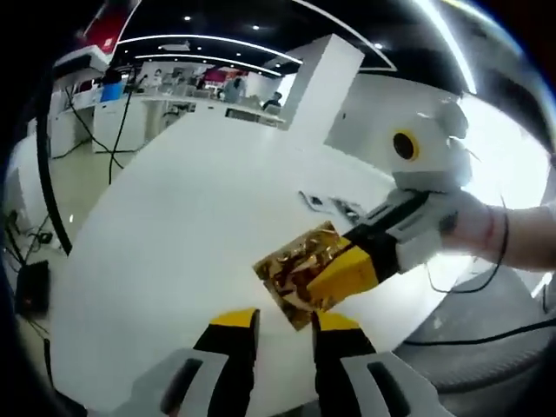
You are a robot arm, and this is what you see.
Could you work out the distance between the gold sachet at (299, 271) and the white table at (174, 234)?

The distance is about 12.8 cm.

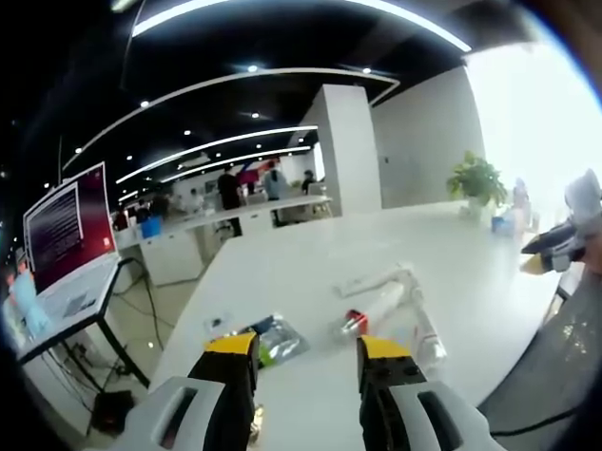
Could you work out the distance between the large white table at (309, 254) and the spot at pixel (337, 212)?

The distance is about 240.9 cm.

